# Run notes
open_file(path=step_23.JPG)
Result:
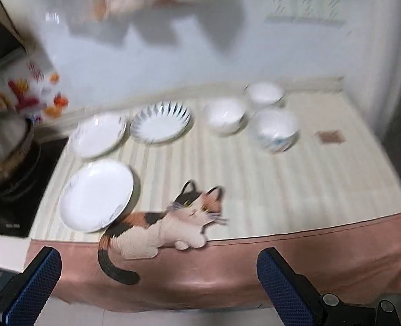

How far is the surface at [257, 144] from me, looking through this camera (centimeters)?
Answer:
60.7 cm
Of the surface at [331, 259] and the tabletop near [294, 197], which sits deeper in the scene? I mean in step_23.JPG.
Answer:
The tabletop near [294, 197]
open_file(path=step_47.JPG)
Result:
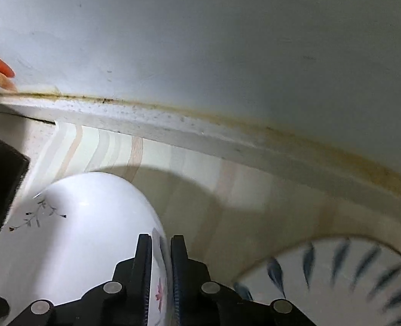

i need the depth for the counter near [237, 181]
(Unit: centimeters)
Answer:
17.1 cm
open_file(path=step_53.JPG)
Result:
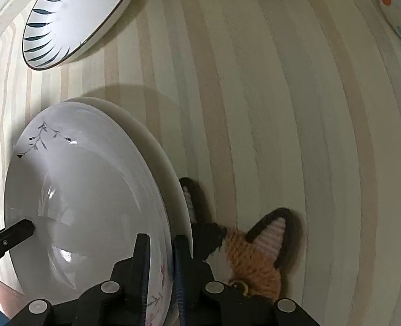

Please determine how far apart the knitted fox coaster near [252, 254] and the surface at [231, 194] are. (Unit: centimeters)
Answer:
4.2 cm
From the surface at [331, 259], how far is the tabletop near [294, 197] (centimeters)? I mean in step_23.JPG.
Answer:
16.4 cm
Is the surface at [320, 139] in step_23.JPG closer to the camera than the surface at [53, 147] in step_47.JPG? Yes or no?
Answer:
No
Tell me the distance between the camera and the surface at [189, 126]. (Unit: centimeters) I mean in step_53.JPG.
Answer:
16.1 cm
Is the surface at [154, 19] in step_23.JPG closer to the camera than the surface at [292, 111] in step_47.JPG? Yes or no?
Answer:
No
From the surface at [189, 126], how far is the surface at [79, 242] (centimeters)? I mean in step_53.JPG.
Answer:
12.4 cm
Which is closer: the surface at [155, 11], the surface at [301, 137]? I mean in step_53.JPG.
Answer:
The surface at [301, 137]
